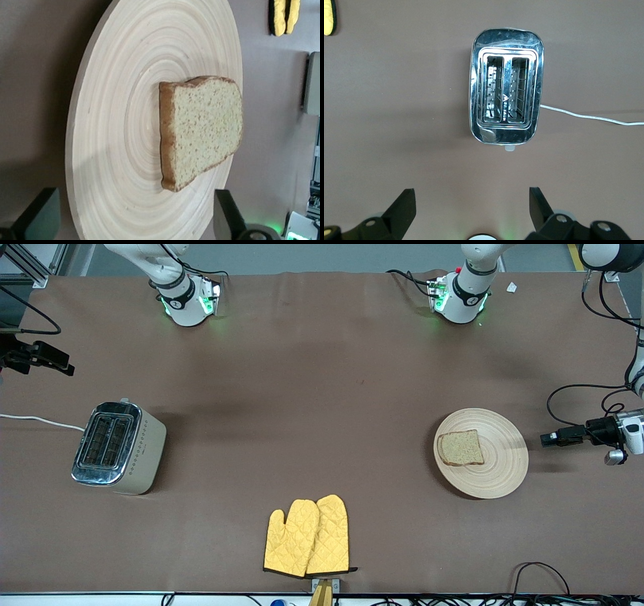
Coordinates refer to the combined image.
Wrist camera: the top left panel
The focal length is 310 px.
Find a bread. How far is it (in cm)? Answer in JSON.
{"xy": [205, 127], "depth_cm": 36.1}
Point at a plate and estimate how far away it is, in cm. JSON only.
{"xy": [138, 59], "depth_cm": 27.7}
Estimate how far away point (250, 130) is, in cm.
65.0
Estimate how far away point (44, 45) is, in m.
0.22
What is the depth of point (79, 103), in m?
0.19
